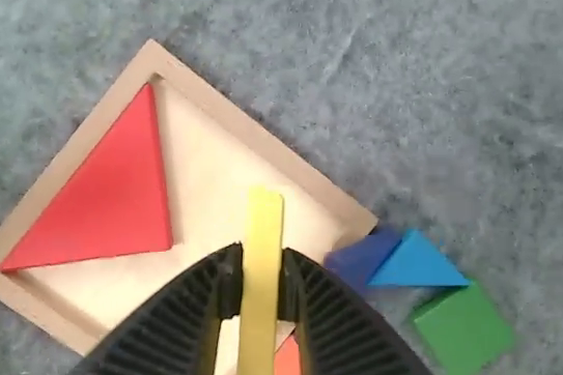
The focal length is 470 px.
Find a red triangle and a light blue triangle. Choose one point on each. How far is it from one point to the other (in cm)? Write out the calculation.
Red triangle: pixel (107, 197), depth ≈ 19.5 cm
Light blue triangle: pixel (417, 263), depth ≈ 20.7 cm
Difference in the image plane ≈ 13.5 cm
Depth difference = 20.7 − 19.5 = 1.2 cm
Straight-line distance = √(difference in the image plane² + depth difference²) = √(13.5² + 1.2²) = 13.6 cm
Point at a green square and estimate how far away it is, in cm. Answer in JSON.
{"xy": [463, 328], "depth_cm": 21.1}
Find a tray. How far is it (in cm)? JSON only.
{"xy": [252, 123], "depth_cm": 20.4}
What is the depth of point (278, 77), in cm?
20.8
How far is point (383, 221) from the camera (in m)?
0.215
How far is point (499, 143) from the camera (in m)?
0.217
